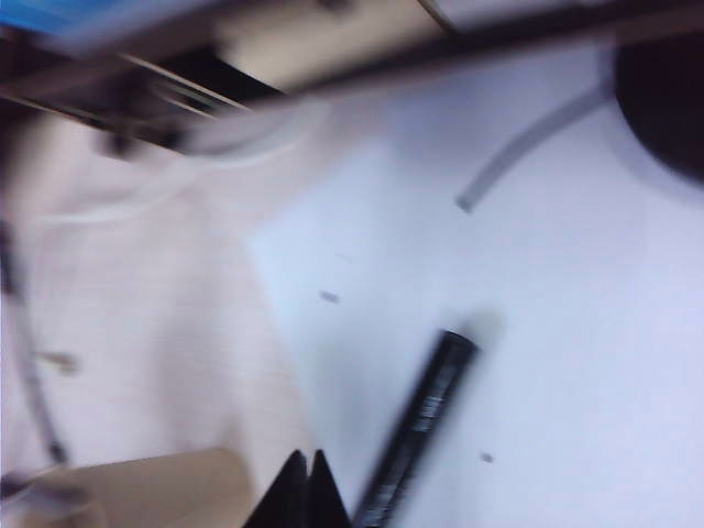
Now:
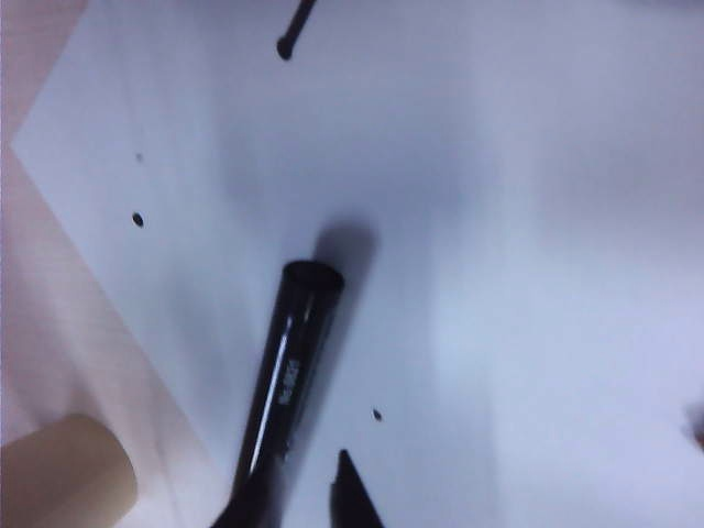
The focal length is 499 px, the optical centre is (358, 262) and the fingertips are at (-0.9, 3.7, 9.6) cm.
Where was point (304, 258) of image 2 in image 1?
[450, 330]
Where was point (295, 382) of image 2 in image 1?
[433, 413]
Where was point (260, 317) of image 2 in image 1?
[402, 377]
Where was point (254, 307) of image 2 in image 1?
[399, 369]
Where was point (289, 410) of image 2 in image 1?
[424, 437]
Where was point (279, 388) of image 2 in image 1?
[418, 418]
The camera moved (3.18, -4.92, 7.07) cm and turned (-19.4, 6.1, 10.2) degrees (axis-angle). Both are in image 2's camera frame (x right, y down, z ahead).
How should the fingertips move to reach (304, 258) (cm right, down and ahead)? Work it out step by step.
In image 1: (450, 330)
Lens distortion: small
Without the rotation = (450, 330) rotated by (19.4, -6.1, -10.2) degrees = (392, 147)
Parallax in y = 147 - 258 = -111 px
Pixels from centre = 147 - 262 = -115 px
Depth = (focal length · move down - pixels from centre · move ahead) / parallax = (499 · (-4.92) - (-115) · 7.07) / (-111) = (-2455.08 - (-813.05)) / (-111) = -1642.03 / (-111) = 14.8 cm
Right of the camera = (x - centre x) · depth / focal length = (304 - 358) · 14.8 / 499 = -1.6 cm
Down from the camera = (y - centre y) · depth / focal length = (258 - 262) · 14.8 / 499 = -0.1 cm
From the fingertips = (right, down, depth) - fingertips = (-1.6, -0.1, 14.8) - (-0.9, 3.7, 9.6) = (-0.7, -3.8, 5.2) cm
Between the fingers? no
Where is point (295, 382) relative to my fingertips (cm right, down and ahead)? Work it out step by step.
In image 1: (433, 413)
Lens distortion: small
Without the rotation = (433, 413) rotated by (19.4, -6.1, -10.2) degrees = (387, 230)
Parallax in y = 230 - 382 = -152 px
Pixels from centre = 230 - 262 = -32 px
Depth = (focal length · move down - pixels from centre · move ahead) / parallax = (499 · (-4.92) - (-32) · 7.07) / (-152) = (-2455.08 - (-226.24)) / (-152) = -2228.84 / (-152) = 14.7 cm
Right of the camera = (x - centre x) · depth / focal length = (295 - 358) · 14.7 / 499 = -1.9 cm
Down from the camera = (y - centre y) · depth / focal length = (382 - 262) · 14.7 / 499 = 3.5 cm
From the fingertips = (right, down, depth) - fingertips = (-1.9, 3.5, 14.7) - (-0.9, 3.7, 9.6) = (-1.0, -0.2, 5.1) cm
Between the fingers? no
